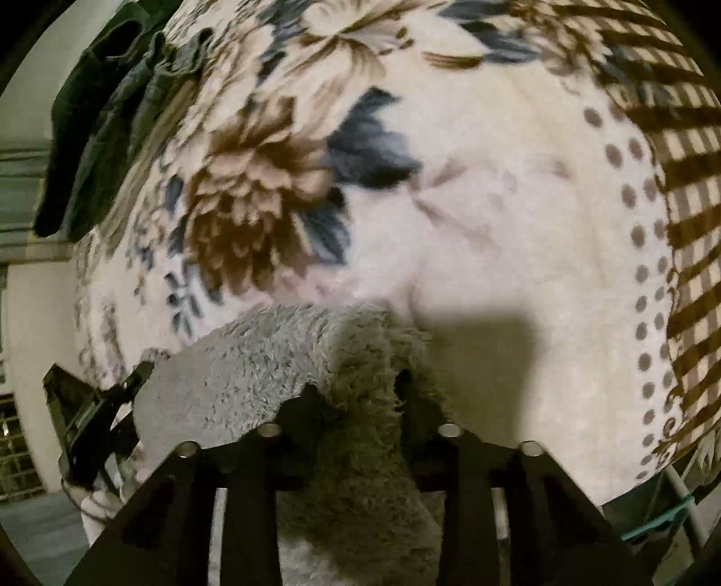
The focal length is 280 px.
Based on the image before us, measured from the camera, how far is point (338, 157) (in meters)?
0.130

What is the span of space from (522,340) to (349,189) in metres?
0.106

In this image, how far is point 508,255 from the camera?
10.1cm

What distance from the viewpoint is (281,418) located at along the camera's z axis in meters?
0.088

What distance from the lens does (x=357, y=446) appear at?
10.2cm

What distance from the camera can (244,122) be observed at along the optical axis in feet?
0.534

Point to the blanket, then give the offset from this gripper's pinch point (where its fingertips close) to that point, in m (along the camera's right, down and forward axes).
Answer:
(496,203), offset (0.058, -0.079, -0.029)

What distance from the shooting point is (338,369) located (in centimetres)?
11.5

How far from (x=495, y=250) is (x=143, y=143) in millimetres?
406

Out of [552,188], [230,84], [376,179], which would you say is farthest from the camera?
[230,84]

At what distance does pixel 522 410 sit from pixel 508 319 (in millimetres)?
42

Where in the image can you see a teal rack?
[663, 517]

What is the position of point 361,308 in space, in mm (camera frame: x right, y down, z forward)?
(2, 1, 128)

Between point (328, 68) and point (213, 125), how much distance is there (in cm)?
12.3

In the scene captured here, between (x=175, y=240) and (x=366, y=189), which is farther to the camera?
(x=175, y=240)

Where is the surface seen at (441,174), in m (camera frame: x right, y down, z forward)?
(0.038, -0.058, 0.109)

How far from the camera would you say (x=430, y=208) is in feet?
0.372

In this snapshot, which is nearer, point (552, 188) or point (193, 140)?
point (552, 188)

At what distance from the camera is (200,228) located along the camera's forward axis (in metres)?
0.191
